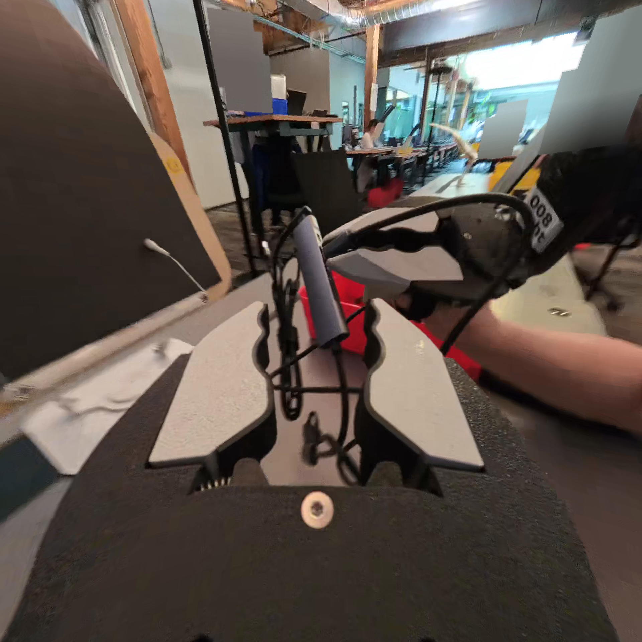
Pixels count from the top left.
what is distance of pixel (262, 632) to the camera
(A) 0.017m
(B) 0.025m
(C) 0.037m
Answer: C
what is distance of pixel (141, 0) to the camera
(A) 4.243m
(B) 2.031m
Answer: B
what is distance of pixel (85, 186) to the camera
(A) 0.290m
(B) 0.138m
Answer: A
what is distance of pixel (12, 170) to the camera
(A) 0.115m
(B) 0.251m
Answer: B
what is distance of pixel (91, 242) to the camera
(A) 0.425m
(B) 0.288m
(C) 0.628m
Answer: B
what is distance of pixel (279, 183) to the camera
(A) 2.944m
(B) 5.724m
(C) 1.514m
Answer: A
